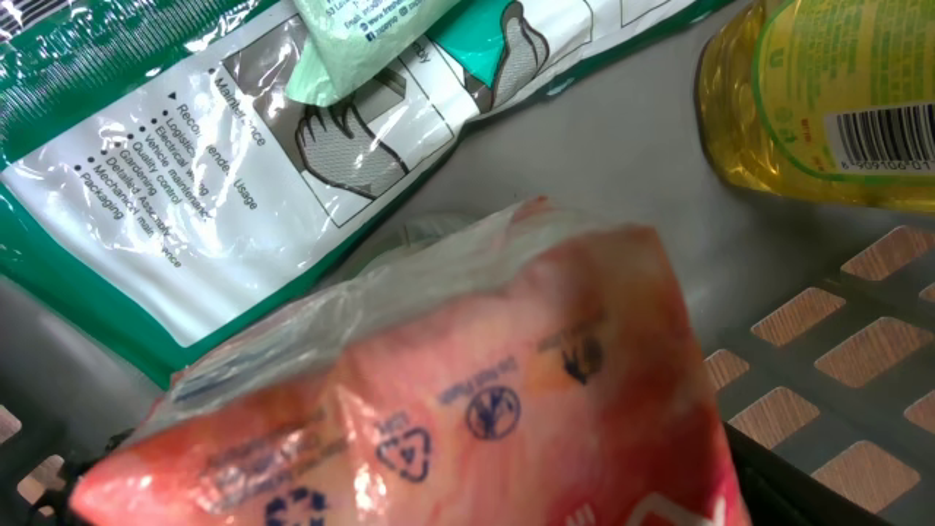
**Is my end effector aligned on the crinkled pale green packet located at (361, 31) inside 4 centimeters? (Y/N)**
N

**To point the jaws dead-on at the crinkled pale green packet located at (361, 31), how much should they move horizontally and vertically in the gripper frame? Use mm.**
21 millimeters left; 72 millimeters up

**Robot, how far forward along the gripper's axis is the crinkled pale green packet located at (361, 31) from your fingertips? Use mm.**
approximately 39 millimeters

